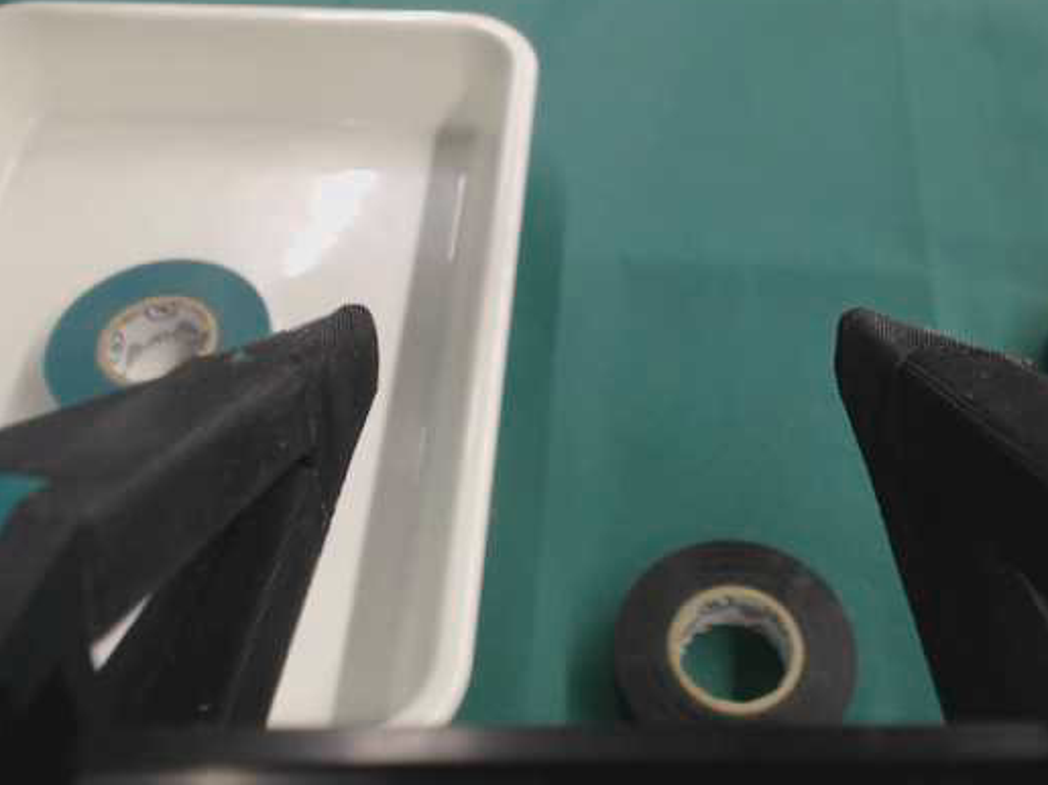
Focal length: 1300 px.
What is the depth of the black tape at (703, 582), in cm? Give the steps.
Real size ~ 6.6 cm
Opposite edges: (617, 632), (851, 632)
Size in pixels = 851 - 617 = 234 px
Depth = focal length * real size / size in pixels = 1300 * 6.6 / 234 = 36.7 cm
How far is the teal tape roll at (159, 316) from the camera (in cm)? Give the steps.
Real size ~ 6.9 cm
Opposite edges: (44, 360), (248, 283)
Size in pixels = sqrt((248 - 44)**2 + (360 - 283)**2) = 218 px
Depth = focal length * real size / size in pixels = 1300 * 6.9 / 218 = 41.1 cm
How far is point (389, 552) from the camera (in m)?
0.397
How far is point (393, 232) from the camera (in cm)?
48.4
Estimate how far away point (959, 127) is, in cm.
52.6
